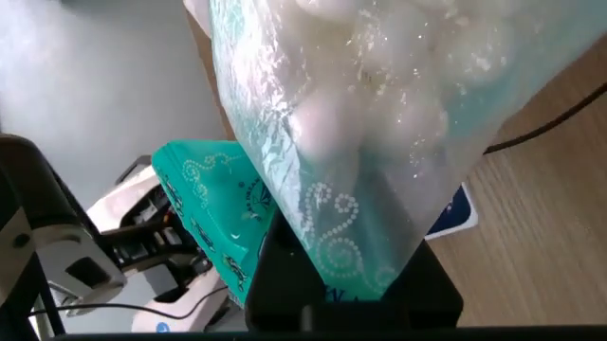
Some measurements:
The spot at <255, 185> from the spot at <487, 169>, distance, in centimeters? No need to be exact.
Just about 24 cm.

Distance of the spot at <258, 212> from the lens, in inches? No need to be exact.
4 in or so.

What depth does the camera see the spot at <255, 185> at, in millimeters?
That's 101 mm.

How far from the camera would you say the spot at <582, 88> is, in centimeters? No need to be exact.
Depth: 25 cm.

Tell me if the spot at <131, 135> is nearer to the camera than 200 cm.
yes

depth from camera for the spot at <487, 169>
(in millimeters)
The depth is 264 mm.

